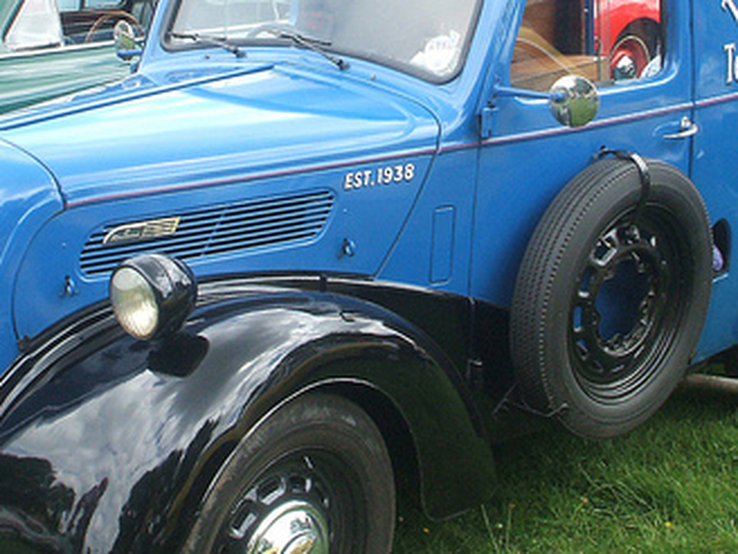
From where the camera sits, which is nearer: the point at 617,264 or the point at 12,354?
the point at 12,354

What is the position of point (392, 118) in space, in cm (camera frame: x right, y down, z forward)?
(6, -43, 331)

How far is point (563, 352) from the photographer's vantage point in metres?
3.38

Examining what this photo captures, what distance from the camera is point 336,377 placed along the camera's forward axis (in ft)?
9.46

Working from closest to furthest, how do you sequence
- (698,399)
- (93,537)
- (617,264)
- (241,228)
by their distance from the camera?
(93,537)
(241,228)
(617,264)
(698,399)

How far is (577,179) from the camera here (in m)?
3.46

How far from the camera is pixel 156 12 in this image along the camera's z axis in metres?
4.28

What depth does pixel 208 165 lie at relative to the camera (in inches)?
119

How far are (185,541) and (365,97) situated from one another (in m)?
1.36

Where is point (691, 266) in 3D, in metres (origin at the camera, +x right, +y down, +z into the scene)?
(0.98, -0.03, 3.76)

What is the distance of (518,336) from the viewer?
11.0 ft

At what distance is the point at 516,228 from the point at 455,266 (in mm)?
236

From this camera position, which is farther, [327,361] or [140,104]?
[140,104]

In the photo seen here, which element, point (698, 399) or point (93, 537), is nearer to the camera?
point (93, 537)

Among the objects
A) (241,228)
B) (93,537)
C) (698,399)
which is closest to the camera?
(93,537)

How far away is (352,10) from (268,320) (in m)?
1.22

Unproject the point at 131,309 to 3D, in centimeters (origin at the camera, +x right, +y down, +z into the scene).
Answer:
(-52, 7, 267)

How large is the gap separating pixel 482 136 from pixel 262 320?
0.93 metres

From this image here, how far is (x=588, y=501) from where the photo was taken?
160 inches

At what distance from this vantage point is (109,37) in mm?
6353

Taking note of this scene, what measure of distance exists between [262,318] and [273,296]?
0.47ft

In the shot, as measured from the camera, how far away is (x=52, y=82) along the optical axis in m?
5.95

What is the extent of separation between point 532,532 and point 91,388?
1.72m
